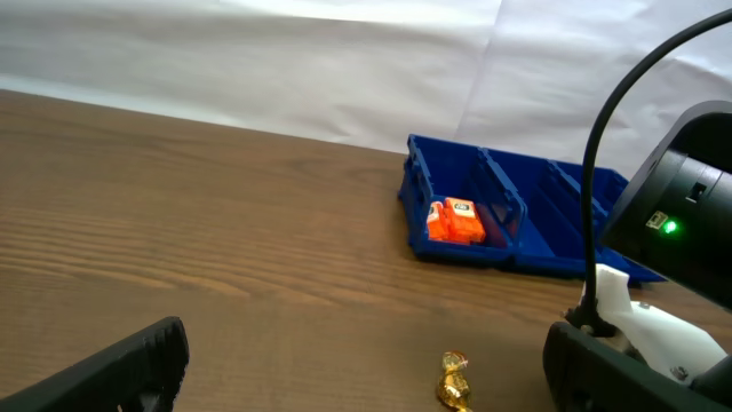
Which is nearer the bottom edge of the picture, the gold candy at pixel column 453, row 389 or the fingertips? The gold candy at pixel column 453, row 389 is closer to the bottom edge than the fingertips.
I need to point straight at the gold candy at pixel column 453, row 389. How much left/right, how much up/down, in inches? Move 2 inches to the right and 6 inches down.
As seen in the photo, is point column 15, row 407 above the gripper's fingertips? No.
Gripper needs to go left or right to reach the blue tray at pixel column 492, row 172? Right, I think.
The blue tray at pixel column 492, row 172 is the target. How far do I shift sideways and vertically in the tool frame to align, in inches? The in-plane displacement from the gripper axis to the blue tray at pixel column 492, row 172 amounts to 5 inches to the right and 3 inches down.
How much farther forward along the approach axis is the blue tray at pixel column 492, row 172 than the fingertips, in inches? That'd be 13 inches.
